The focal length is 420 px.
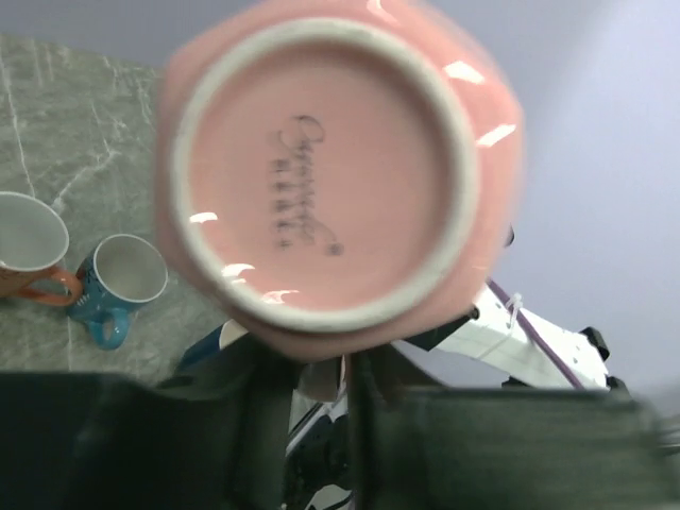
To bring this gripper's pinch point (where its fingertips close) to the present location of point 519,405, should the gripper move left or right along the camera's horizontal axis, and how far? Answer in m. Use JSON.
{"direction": "right", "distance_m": 0.021}

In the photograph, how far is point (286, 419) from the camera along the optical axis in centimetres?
10.4

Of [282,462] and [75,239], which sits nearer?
[282,462]

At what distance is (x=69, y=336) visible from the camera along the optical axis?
0.46 meters

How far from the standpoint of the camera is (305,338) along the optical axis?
7.0 cm

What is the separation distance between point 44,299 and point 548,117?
0.73 m

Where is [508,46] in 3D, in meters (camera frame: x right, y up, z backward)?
(0.268, 0.334, -0.651)

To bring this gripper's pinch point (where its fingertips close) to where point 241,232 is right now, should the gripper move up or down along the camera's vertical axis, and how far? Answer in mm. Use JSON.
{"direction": "up", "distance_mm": 22}

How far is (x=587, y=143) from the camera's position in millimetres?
641

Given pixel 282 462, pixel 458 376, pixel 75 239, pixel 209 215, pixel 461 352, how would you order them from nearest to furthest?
pixel 209 215 < pixel 282 462 < pixel 461 352 < pixel 75 239 < pixel 458 376

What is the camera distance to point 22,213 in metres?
0.39

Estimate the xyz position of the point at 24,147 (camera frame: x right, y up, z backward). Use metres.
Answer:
(-0.397, 0.140, -0.520)

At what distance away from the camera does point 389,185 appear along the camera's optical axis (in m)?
0.07

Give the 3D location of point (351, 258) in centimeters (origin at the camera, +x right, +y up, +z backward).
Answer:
(0.2, 0.0, -6.7)

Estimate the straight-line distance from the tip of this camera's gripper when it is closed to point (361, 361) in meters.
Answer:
0.06

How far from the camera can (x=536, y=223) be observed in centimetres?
69.3

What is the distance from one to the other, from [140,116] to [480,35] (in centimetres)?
58.3

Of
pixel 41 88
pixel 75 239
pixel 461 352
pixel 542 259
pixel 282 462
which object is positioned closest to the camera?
pixel 282 462

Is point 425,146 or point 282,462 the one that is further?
point 282,462

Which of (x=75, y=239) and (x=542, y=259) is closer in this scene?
(x=75, y=239)

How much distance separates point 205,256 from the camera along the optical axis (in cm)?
6.4

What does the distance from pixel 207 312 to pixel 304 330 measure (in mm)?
599

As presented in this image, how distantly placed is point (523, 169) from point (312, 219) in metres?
0.70

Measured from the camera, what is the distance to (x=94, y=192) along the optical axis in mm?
569

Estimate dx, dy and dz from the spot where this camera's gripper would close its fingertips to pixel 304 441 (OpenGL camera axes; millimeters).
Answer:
(-48, -272, -504)

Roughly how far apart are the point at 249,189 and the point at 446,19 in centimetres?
74.6

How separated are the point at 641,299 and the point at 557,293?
0.12 meters
